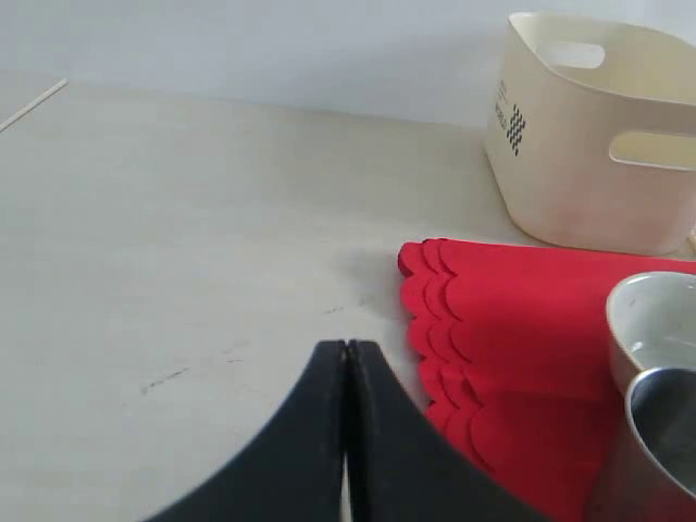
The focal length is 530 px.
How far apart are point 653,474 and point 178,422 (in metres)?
0.230

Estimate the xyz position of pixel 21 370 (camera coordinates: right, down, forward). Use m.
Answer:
(-0.191, 0.079, 0.318)

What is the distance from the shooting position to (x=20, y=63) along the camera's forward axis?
0.661 meters

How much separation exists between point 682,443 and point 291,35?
53.6cm

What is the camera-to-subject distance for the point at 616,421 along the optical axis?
31.8cm

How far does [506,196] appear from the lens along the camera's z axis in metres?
0.505

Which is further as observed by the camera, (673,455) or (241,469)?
(673,455)

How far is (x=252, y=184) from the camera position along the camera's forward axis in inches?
20.14

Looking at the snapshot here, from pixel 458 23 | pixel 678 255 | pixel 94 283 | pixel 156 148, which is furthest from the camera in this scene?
pixel 458 23

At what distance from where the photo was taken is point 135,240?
1.396 ft

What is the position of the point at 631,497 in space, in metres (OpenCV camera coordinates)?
(0.117, 0.107, 0.222)

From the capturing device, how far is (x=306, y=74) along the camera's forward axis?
2.109 feet

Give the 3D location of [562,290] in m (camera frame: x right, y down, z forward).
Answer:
(0.162, 0.041, 0.403)

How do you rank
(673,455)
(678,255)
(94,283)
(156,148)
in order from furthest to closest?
(156,148), (678,255), (94,283), (673,455)

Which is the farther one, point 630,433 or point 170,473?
point 170,473

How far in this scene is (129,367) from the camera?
0.327 meters

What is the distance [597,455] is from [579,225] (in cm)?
20.8

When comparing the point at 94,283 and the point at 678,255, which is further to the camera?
the point at 678,255

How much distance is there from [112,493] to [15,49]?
0.593 meters

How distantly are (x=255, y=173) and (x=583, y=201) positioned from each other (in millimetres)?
299

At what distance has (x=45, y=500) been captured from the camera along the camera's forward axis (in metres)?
0.259

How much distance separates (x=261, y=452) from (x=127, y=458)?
0.246m

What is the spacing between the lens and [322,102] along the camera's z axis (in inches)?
26.07
